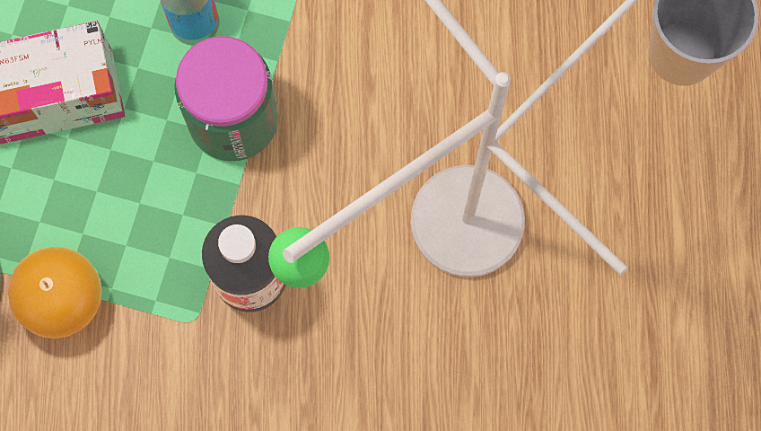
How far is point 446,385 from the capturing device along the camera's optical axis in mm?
1363

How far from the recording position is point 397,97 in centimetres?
142.7

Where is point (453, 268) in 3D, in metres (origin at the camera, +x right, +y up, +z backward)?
(0.066, -0.048, -1.374)

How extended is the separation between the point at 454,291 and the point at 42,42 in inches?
17.09

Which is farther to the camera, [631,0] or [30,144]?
[30,144]

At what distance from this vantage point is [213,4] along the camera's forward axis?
54.70 inches

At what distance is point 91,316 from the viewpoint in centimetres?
133.6

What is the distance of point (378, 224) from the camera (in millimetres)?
1398

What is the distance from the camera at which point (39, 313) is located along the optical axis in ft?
4.287

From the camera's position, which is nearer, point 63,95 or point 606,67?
point 63,95

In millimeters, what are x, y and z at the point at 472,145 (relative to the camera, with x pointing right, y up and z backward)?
(86, 66, -1416)

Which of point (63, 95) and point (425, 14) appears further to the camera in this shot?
point (425, 14)

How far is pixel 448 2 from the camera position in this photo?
145.0 centimetres

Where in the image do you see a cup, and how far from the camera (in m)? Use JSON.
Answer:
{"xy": [698, 37], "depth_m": 1.238}

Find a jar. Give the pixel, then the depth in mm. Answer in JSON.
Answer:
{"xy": [227, 98], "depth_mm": 1301}

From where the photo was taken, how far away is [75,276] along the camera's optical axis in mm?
1315

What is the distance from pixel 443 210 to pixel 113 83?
323 millimetres

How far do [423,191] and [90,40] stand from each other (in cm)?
33.0

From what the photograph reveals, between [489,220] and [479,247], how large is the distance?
1.06 inches
